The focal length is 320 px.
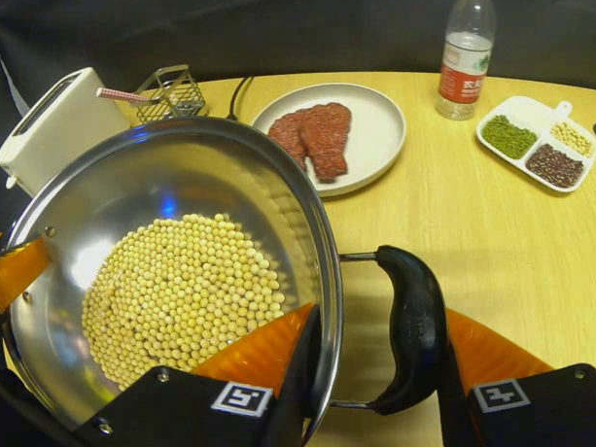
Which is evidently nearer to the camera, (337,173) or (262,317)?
(262,317)

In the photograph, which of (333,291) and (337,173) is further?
(337,173)

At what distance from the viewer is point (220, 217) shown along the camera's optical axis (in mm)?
243

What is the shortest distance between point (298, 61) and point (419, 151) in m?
0.297

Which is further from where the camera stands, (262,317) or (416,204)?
(416,204)

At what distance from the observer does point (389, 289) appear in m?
0.283

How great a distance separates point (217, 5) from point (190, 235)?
424mm

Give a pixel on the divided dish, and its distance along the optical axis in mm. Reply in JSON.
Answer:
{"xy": [539, 141], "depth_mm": 295}

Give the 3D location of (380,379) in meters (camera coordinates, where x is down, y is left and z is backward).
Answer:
(0.159, -0.063, -0.238)

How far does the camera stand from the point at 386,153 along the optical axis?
1.175 ft

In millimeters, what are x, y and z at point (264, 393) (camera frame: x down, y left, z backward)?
(55, 12, -78)

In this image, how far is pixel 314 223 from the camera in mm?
150

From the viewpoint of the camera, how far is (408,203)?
326 millimetres

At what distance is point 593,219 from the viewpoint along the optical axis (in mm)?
240

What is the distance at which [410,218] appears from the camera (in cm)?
31.6

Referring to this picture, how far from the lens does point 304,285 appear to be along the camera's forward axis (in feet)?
0.608

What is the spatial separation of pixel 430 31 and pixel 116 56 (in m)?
0.585
